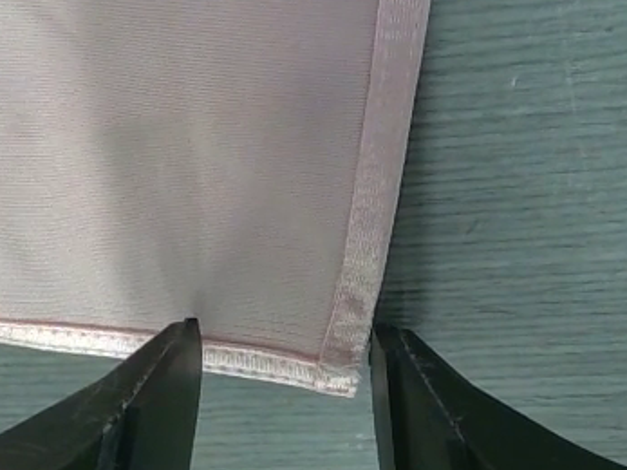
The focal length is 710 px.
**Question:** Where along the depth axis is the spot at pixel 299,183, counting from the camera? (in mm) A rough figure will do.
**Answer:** 137 mm

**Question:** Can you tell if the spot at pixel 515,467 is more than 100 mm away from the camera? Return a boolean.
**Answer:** false

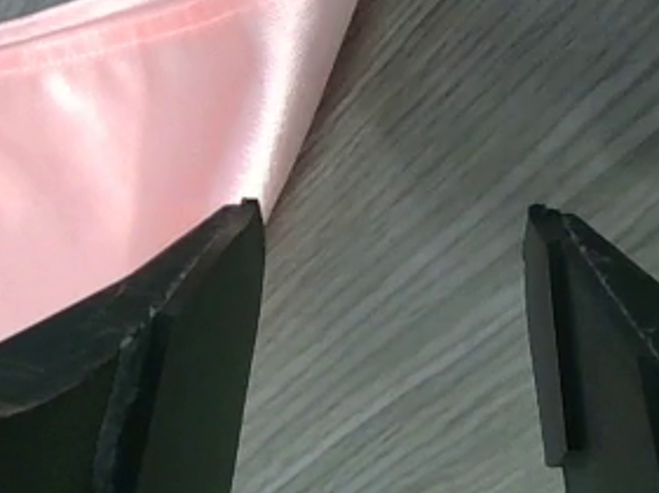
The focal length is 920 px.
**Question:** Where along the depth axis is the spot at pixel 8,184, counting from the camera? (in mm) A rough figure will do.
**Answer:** 260 mm

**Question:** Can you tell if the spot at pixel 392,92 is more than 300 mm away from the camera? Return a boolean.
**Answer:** false

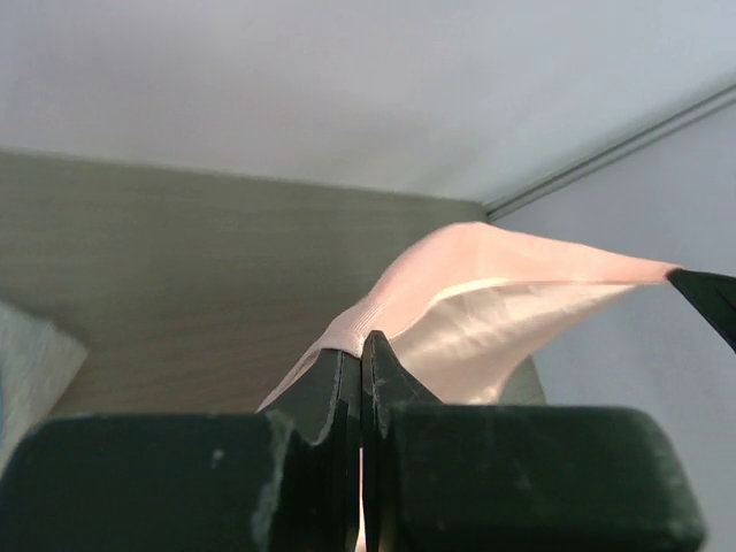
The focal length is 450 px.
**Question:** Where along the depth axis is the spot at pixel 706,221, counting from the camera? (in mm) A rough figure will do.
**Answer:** 717 mm

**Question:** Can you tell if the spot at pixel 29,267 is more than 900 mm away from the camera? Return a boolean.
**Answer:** false

